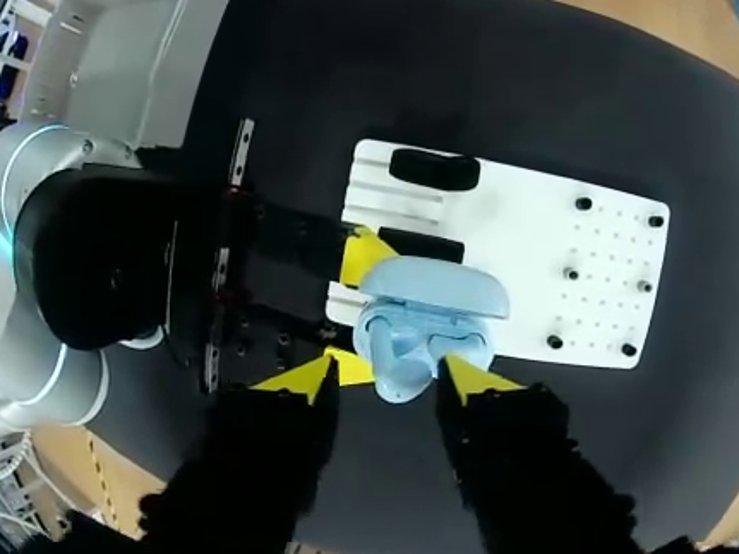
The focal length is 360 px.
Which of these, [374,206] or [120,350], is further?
[120,350]

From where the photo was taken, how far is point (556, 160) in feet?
0.882

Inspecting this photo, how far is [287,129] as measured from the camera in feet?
1.008

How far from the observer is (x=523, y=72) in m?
0.263

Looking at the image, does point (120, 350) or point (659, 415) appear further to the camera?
point (120, 350)

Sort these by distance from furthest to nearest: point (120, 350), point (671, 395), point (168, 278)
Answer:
point (120, 350), point (671, 395), point (168, 278)

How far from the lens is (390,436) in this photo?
329mm

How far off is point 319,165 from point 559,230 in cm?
21.4

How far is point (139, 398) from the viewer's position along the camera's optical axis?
0.391 m

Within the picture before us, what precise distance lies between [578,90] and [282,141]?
0.278m

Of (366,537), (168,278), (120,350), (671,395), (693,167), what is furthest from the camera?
(120,350)

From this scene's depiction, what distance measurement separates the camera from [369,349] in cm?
12.5

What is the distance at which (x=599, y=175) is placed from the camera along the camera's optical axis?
0.862 feet

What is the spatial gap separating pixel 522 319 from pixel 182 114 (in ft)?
1.245

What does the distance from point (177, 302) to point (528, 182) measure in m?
0.264

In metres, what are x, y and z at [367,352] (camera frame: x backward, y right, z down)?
(-0.126, -0.001, 0.027)

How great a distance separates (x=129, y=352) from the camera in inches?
15.02

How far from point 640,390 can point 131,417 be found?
2.031ft

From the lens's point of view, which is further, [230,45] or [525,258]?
[230,45]

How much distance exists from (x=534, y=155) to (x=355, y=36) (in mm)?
198

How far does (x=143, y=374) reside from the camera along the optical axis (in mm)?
382

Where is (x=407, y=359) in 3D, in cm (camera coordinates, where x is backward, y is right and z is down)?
(-12.1, 1.2, 2.8)

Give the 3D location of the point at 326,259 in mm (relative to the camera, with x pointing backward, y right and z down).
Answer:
(-135, -16, -6)
